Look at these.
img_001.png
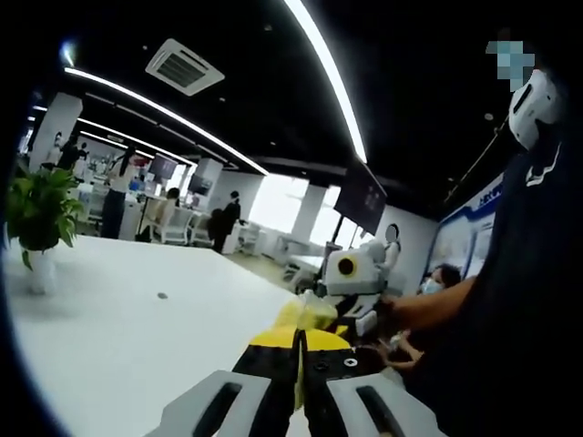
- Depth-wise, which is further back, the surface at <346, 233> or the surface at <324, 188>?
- The surface at <324, 188>.
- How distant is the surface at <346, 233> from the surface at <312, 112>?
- 250 centimetres.
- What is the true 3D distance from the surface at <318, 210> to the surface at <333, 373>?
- 470 centimetres.
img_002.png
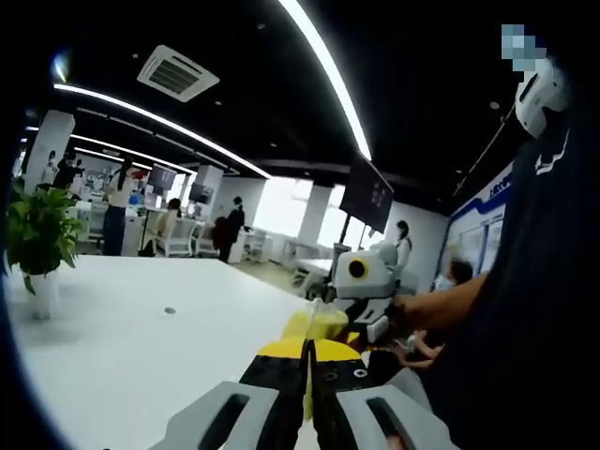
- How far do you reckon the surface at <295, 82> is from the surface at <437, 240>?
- 376 centimetres.
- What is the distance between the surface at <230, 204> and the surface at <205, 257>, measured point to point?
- 314 centimetres.
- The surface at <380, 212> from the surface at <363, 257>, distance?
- 109 centimetres.
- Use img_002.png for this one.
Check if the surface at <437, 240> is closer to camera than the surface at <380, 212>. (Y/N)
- N.
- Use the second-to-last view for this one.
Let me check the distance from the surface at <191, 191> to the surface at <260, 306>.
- 325 centimetres.
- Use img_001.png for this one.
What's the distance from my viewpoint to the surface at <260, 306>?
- 74 centimetres.
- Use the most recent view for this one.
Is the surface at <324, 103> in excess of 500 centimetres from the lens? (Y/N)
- N.
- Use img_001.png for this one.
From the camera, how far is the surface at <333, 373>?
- 6 centimetres.
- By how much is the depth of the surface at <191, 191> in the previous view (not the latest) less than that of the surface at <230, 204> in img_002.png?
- 239 centimetres.
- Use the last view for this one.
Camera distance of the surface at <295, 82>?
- 180 centimetres.
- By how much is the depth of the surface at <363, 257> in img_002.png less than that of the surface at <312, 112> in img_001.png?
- 216 centimetres.
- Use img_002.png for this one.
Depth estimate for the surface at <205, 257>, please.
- 280 centimetres.
